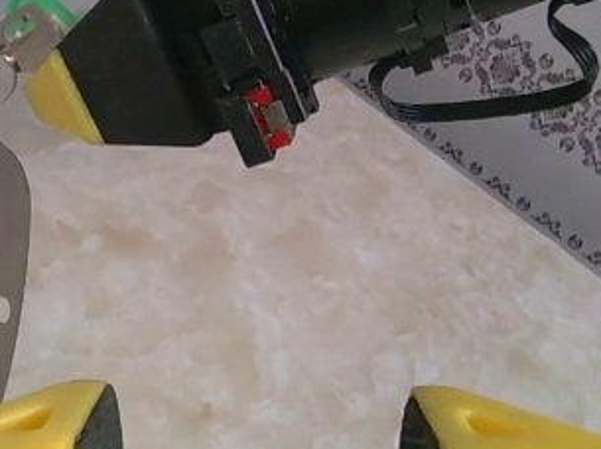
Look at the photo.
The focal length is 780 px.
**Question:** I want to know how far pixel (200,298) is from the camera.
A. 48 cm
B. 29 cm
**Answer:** A. 48 cm

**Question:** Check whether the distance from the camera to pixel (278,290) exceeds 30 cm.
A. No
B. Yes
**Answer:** B. Yes

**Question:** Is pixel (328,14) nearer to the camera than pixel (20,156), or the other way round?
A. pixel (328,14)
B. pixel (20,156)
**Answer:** A. pixel (328,14)

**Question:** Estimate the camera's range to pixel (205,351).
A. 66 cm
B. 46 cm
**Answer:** B. 46 cm

